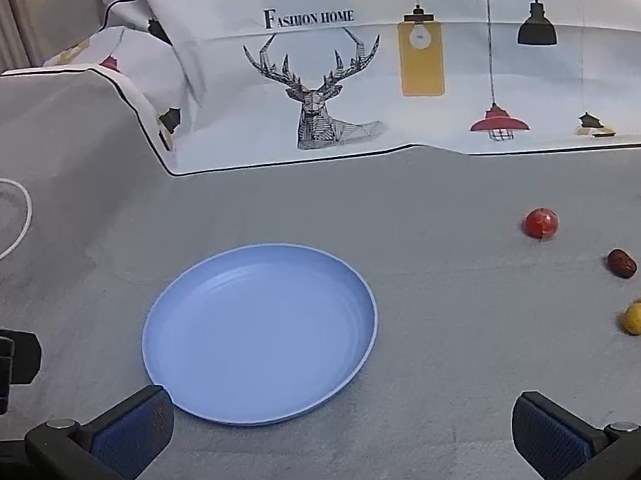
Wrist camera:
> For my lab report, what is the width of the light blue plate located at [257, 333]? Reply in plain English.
In reality, the light blue plate located at [257, 333] is 7.9 inches wide.
